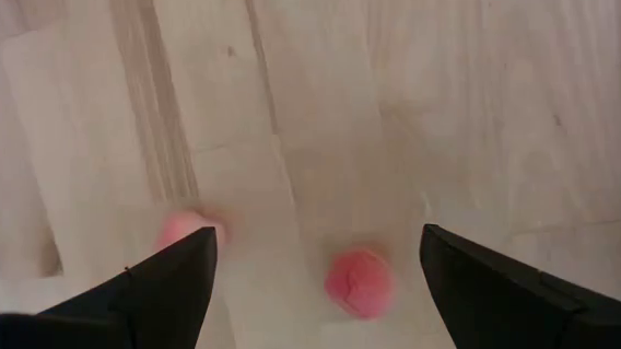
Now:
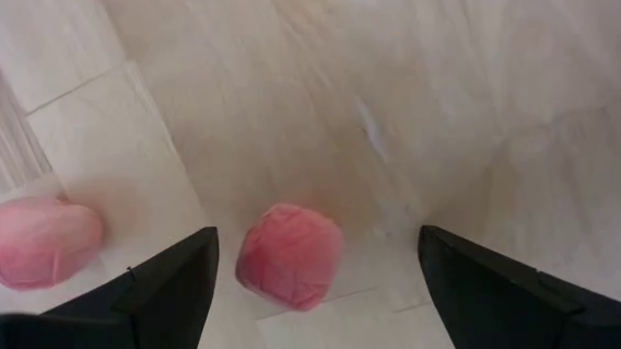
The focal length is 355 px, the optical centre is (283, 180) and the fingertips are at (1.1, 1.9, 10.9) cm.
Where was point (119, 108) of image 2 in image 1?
[259, 163]
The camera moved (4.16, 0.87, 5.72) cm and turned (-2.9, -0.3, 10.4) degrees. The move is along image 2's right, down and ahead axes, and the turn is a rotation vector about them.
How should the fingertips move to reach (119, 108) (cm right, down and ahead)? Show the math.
In image 1: (259, 163)
Lens distortion: small
With the camera's turn undone = (259, 163) rotated by (2.9, 0.3, -10.4) degrees = (256, 150)
Disparity in x = 256 - 119 = 137 px
Pixels from centre = 256 - 283 = -27 px
Depth = (focal length * move right - pixels from centre * move ahead) / disparity = (355 * 4.16 - (-27) * 5.72) / 137 = (1476.8 - (-154.44)) / 137 = 1631.24 / 137 = 11.9 cm
Right of the camera = (x - centre x) * depth / focal length = (119 - 283) * 11.9 / 355 = -5.5 cm
Down from the camera = (y - centre y) * depth / focal length = (108 - 180) * 11.9 / 355 = -2.4 cm
Offset = (right, down, depth) - fingertips = (-5.5, -2.4, 11.9) - (1.1, 1.9, 10.9) = (-6.6, -4.3, 1.0) cm
Between the fingers? no
